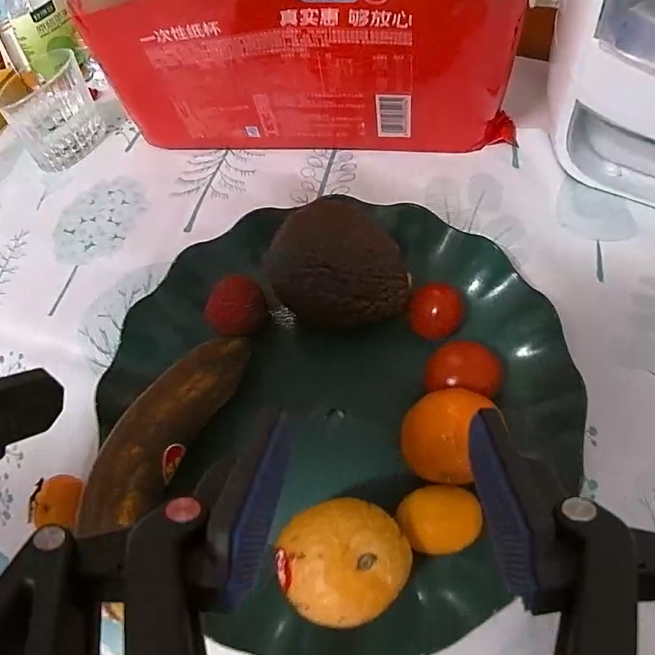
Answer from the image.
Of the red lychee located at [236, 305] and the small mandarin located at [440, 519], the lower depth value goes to the small mandarin.
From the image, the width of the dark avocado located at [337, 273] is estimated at 0.060 meters.
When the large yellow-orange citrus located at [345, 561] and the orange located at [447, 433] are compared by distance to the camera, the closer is the large yellow-orange citrus.
